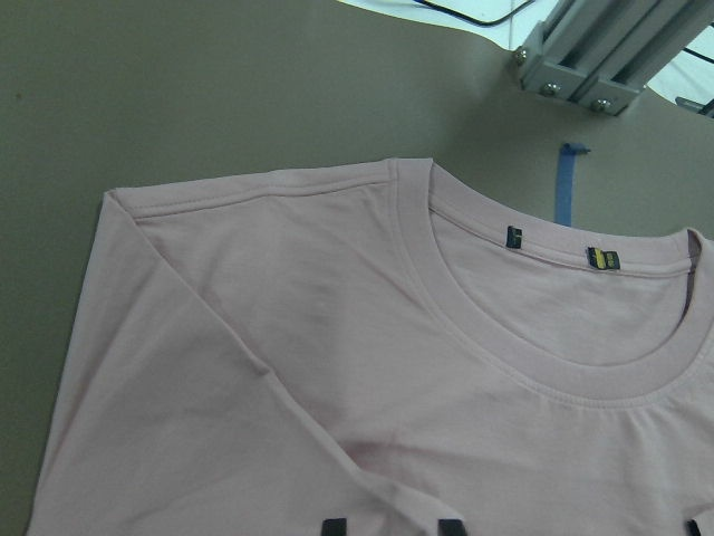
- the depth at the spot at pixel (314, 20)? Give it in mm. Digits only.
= 293
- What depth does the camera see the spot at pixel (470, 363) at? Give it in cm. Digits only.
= 24.0
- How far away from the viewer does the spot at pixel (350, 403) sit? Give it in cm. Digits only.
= 22.2
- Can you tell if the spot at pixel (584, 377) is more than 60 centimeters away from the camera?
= No.
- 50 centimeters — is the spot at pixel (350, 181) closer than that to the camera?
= Yes.
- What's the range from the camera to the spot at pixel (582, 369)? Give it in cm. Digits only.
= 25.1
